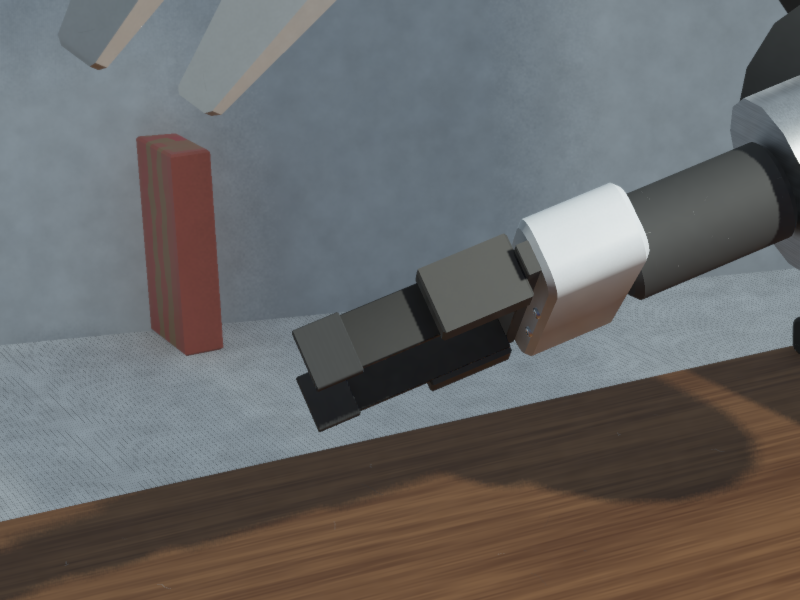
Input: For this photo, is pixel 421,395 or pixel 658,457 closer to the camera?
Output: pixel 658,457
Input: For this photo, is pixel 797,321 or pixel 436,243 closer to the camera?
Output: pixel 797,321
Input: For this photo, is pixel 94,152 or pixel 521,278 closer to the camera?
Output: pixel 521,278
